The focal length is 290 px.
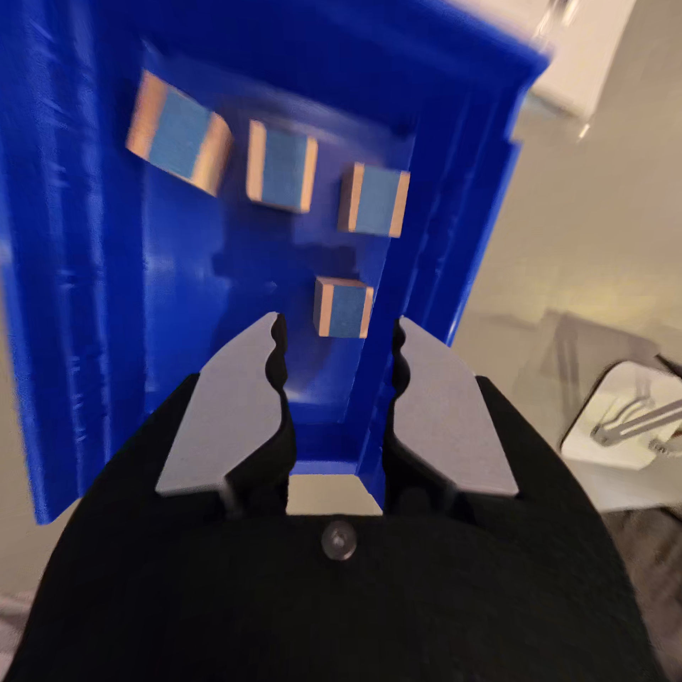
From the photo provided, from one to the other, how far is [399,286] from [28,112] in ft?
0.675

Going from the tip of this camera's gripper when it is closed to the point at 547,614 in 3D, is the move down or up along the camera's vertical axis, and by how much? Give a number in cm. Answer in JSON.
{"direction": "down", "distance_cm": 4.9}

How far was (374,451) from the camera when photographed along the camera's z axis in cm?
23.8

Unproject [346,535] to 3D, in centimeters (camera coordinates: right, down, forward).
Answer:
(0.1, 3.4, 5.1)

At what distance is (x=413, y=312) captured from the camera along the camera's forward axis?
0.204 meters

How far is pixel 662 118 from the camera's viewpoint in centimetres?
28.6

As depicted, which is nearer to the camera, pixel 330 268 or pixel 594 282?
pixel 330 268

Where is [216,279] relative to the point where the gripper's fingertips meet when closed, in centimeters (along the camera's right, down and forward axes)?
(-9.8, -3.8, 8.2)

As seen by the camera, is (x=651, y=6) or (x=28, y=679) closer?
(x=28, y=679)

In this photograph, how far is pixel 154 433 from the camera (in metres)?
0.070

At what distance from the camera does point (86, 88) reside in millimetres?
134

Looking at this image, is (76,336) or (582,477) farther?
(582,477)

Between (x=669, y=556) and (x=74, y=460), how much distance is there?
12.144ft

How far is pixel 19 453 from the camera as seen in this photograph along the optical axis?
241 mm

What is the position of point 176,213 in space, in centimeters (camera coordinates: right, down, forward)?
(-11.7, -9.1, 20.3)

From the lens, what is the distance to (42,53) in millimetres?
112

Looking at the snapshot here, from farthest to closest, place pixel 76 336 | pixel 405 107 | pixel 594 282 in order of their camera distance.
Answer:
1. pixel 594 282
2. pixel 405 107
3. pixel 76 336

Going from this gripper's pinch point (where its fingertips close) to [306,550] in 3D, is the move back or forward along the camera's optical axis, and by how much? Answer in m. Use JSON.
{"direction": "back", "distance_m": 0.096}

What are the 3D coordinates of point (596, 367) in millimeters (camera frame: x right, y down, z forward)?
(355, 36, 398)

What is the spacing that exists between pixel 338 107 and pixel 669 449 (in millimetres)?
678

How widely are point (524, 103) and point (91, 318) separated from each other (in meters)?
0.347

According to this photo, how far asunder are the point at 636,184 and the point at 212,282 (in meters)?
0.439

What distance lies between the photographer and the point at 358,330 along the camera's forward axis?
222 millimetres

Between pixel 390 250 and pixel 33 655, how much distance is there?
0.248 m

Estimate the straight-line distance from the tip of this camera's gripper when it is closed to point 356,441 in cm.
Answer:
16.3

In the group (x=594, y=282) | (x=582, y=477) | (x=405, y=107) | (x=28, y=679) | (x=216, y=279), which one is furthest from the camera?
(x=582, y=477)

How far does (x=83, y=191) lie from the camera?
143 mm
